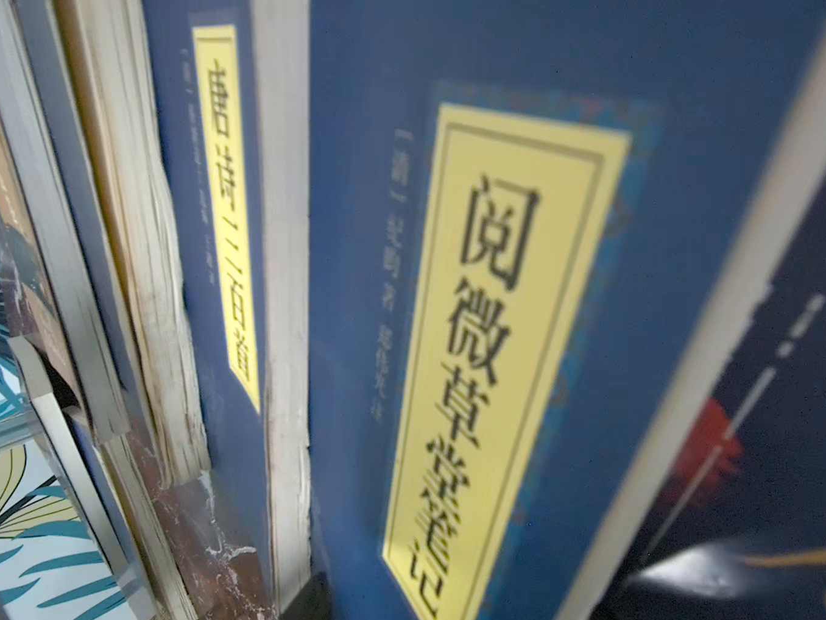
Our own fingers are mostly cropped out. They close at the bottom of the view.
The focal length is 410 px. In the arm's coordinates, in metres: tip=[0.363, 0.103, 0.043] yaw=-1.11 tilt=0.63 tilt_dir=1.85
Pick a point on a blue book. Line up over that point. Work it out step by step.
Blue book: pixel (540, 147)
Spot straight below the gripper: (444, 593)
Error right in the picture ≈ 0.018 m
Error up in the picture ≈ 0.086 m
Picture right, in the arm's axes = (cos(yaw), sin(yaw)) = (cos(-1.11), sin(-1.11)) = (0.445, -0.896)
Picture up, in the arm's axes = (-sin(yaw), cos(yaw)) = (0.896, 0.445)
Move = error right × picture right + error up × picture up = 0.018 × (0.445, -0.896) + 0.086 × (0.896, 0.445) = (0.085, 0.022) m
Target = tip + move = (0.363, 0.103) + (0.085, 0.022) = (0.448, 0.125) m
Distance to move = √(0.085² + 0.022²) = 0.088 m
Lined up before moving (within 0.02 m)? 0.088 ≥ 0.02, so no
